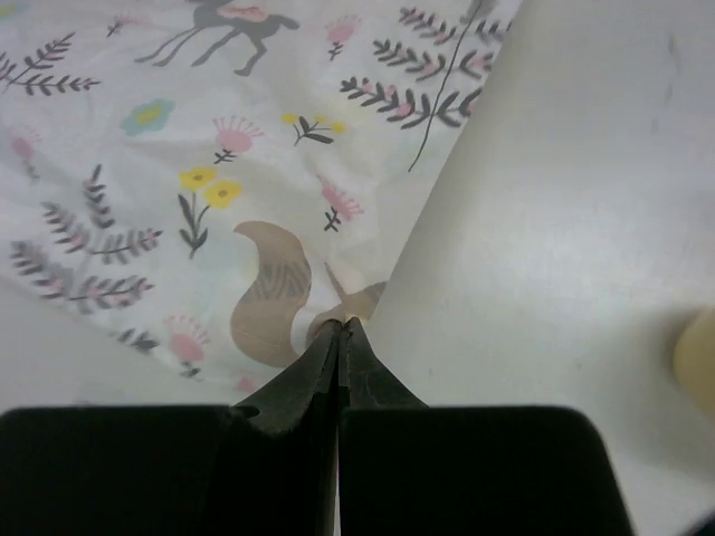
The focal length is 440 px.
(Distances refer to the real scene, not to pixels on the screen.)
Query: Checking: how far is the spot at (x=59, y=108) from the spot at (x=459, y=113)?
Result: About 24.9 cm apart.
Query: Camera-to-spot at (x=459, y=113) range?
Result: The camera is 24.6 cm from the spot at (x=459, y=113).
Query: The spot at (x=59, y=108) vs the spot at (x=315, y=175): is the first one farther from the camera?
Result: yes
